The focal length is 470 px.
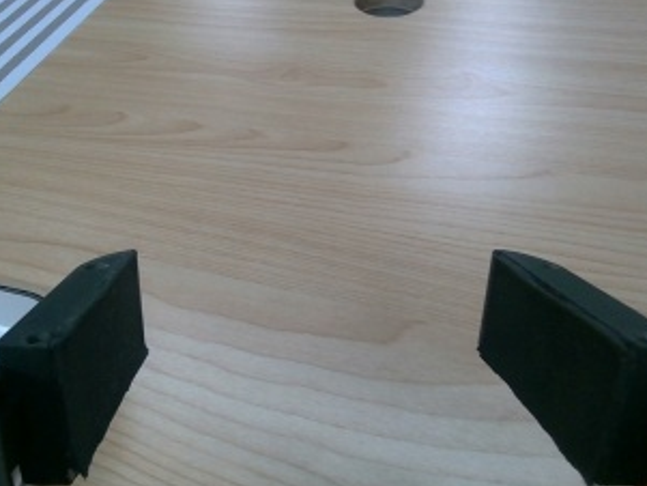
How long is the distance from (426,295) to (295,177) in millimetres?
89

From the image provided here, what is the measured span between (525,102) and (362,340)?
6.86 inches

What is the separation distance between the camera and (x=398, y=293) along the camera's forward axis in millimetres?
194

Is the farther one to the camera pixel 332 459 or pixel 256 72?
pixel 256 72

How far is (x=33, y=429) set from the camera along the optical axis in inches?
2.43

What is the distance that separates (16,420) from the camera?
61mm

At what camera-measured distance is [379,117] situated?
10.41 inches

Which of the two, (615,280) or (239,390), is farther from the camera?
(615,280)

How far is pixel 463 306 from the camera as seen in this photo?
7.51 inches

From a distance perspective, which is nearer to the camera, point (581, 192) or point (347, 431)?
point (347, 431)

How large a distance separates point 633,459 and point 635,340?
1.8 cm

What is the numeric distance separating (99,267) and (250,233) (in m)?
0.132

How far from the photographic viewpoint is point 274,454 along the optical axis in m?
0.155

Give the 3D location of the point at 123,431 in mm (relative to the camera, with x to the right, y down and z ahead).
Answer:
(-71, 67, 159)

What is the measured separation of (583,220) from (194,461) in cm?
18.9

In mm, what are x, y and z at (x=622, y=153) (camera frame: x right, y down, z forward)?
(145, -43, 243)

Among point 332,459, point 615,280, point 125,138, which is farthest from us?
point 125,138

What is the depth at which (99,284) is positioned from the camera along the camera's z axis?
76 millimetres

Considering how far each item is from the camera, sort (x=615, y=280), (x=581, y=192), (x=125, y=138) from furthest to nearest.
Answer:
(x=125, y=138), (x=581, y=192), (x=615, y=280)

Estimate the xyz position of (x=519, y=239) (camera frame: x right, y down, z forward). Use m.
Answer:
(0.084, -0.001, 0.211)

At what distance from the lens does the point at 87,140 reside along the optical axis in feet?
0.844

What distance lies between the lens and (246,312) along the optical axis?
18.8 centimetres

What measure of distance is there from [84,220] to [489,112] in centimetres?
22.0
